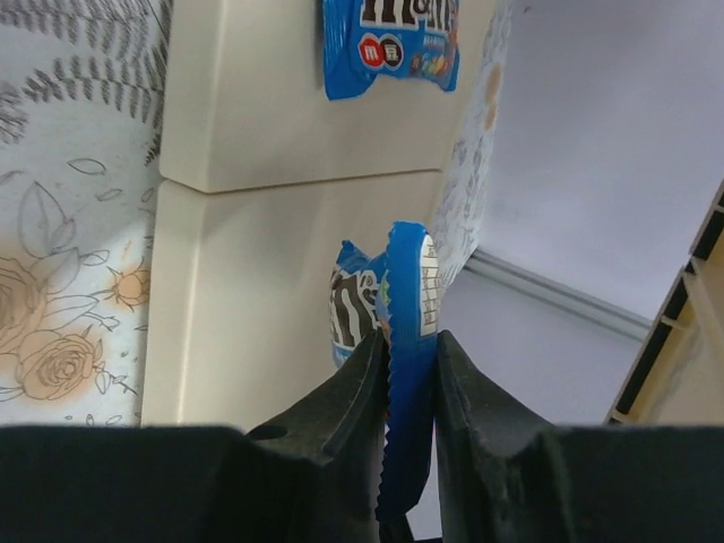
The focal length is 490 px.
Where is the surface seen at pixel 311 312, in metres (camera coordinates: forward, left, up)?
(0.287, 0.028, -0.024)

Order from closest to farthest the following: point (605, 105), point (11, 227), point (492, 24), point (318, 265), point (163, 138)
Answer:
point (11, 227)
point (163, 138)
point (318, 265)
point (492, 24)
point (605, 105)

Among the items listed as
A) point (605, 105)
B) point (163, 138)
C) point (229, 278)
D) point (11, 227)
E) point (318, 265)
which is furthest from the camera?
point (605, 105)

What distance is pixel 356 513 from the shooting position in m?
0.07

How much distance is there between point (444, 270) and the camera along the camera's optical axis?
590 mm

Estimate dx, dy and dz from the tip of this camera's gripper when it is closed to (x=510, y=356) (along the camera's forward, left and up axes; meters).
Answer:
(0.496, -0.187, -0.096)

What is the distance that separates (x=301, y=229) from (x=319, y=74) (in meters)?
0.07

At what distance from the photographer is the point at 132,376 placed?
0.745 ft

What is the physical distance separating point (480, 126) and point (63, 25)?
1.352 ft

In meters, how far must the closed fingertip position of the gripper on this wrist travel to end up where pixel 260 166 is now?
0.10

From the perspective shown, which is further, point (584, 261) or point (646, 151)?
point (584, 261)

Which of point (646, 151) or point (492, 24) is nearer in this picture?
point (492, 24)

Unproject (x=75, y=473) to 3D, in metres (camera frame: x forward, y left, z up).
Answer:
(0.034, 0.019, -0.013)

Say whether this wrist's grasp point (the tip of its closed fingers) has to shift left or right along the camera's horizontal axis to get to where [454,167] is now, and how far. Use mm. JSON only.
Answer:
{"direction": "right", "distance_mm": 77}

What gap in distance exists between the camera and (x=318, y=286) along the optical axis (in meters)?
0.28

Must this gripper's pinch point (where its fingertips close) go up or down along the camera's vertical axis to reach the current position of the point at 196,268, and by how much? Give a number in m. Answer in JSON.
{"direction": "up", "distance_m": 0.021}

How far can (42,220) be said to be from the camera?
168 mm

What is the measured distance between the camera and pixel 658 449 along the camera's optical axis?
0.099ft

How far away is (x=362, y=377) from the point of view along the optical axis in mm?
101

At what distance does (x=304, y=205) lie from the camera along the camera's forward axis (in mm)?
240

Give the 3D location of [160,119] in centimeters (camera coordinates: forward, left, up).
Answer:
(18.8, 7.4, 5.6)

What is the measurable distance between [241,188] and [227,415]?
12.1 cm

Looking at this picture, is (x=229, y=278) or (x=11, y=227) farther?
(x=229, y=278)

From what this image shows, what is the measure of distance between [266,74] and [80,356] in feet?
0.43

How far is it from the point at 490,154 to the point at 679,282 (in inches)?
12.31

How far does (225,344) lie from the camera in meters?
0.23

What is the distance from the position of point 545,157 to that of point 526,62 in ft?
0.39
